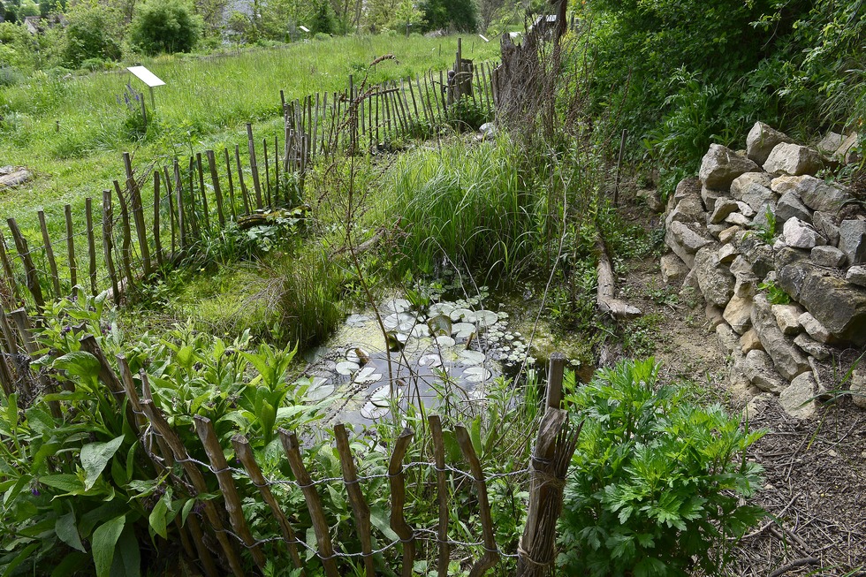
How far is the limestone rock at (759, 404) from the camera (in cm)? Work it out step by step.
Edge pixels: (765, 392), (747, 420)
Actual span: about 16.2 cm
Span in pixels = sqrt((765 - 747)^2 + (420 - 392)^2) = 33 px
Focal length: about 550 px
Distance from the camera = focal length * actual span / span in pixels = 550 * 16.2 / 33 = 270.0 cm
